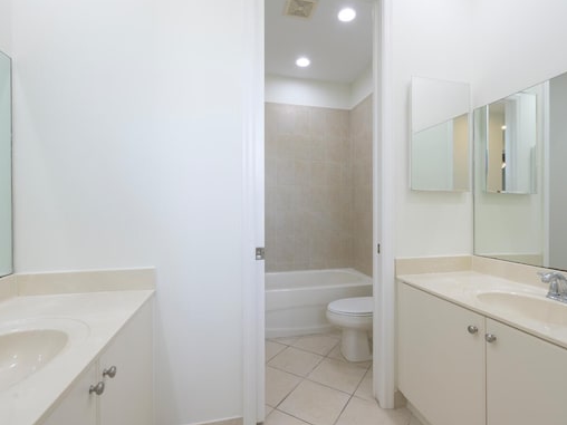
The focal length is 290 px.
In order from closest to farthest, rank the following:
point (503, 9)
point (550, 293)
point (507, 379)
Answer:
1. point (507, 379)
2. point (550, 293)
3. point (503, 9)

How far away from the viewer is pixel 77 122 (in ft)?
4.40

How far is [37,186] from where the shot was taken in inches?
51.8

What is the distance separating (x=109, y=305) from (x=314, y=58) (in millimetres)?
2731

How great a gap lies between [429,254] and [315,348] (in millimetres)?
1344

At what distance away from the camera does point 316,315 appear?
2.78m

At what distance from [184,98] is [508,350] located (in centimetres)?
167

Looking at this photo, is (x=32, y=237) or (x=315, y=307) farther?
(x=315, y=307)

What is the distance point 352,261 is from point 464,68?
2.27 meters

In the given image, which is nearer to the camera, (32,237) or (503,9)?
(32,237)

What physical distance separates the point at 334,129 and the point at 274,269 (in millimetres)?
1797

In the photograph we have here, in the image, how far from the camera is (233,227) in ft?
4.85

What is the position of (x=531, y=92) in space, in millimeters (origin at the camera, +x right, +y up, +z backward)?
(1257, 608, -1441)

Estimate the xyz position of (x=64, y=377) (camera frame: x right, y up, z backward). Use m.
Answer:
(-0.48, -0.36, -0.66)

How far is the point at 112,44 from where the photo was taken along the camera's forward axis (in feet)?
4.50

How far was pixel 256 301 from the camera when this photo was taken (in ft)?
4.90

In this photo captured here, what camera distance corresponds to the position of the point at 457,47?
175cm

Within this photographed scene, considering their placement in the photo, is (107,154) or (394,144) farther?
(394,144)

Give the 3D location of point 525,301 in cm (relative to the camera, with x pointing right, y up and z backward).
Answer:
(108, -40, -126)

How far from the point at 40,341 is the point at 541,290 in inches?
78.7

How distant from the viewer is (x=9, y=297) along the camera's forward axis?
4.09 feet

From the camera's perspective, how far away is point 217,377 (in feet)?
4.74

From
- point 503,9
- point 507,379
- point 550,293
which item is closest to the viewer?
point 507,379
